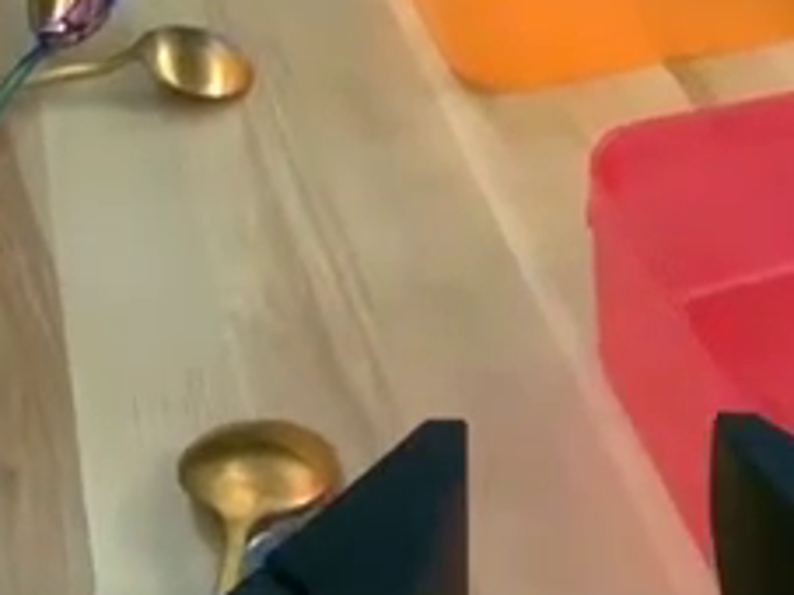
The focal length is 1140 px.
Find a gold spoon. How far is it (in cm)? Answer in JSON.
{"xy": [260, 467], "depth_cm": 28.9}
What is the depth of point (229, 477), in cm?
28.7
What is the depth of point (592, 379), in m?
0.33
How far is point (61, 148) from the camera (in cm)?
38.4
